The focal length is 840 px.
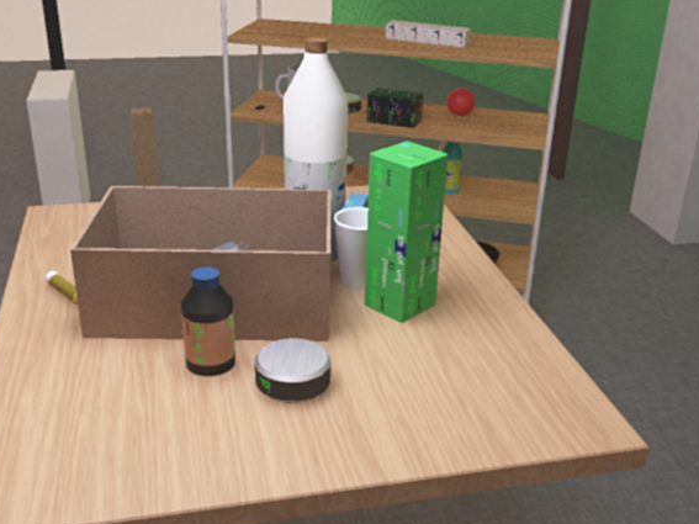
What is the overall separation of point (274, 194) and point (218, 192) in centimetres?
7.6

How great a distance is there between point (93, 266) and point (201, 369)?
0.18 meters

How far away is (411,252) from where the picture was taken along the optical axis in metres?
1.03

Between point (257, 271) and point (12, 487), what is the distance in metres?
0.35

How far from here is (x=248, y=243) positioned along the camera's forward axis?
118.2 centimetres

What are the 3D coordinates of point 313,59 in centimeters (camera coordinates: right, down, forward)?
(-4.7, -26.7, 111.0)

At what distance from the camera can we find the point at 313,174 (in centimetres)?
115.2

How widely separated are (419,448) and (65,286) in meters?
0.53

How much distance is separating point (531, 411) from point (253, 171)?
5.251ft

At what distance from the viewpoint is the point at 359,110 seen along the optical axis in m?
2.24

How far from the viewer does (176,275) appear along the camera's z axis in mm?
983

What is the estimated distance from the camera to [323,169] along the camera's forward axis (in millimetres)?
1151

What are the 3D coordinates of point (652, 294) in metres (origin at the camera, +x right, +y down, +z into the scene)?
(0.961, 0.102, 2.651)

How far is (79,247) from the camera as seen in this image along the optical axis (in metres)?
0.99

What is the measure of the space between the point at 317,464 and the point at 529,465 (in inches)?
8.34

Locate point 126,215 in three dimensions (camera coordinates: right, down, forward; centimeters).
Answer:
(-30.9, -6.5, 115.9)

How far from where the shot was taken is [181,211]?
1.16 metres

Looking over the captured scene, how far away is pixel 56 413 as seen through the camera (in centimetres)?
88.5
